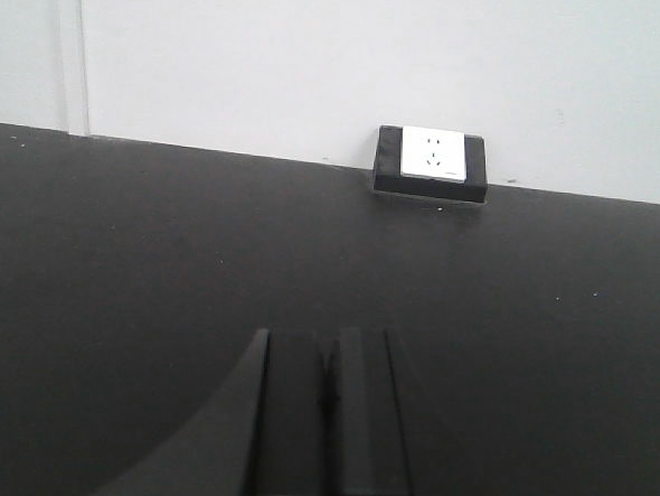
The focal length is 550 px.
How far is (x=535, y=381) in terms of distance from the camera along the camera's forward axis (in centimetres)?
40.9

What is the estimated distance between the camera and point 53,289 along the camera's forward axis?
1.450 feet

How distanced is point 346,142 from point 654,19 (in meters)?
0.423

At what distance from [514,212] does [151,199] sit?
44.8 centimetres

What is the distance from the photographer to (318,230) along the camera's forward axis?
1.974 feet

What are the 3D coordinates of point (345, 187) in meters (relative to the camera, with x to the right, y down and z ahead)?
(0.020, -0.080, 0.727)

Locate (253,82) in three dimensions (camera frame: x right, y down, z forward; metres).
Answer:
(-0.106, -0.230, 0.758)

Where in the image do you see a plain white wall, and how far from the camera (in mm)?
(317, 62), 742 mm

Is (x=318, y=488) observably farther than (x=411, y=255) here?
No

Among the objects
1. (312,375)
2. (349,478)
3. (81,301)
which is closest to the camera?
(349,478)

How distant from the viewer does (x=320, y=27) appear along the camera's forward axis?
721 mm

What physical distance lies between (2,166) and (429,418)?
0.707m

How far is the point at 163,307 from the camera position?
43.7cm

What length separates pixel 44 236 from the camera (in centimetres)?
51.8

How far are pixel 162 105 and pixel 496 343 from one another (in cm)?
56.9

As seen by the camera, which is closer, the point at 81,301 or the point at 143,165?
the point at 81,301

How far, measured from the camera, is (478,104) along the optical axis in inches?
29.86

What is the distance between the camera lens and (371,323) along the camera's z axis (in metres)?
0.452
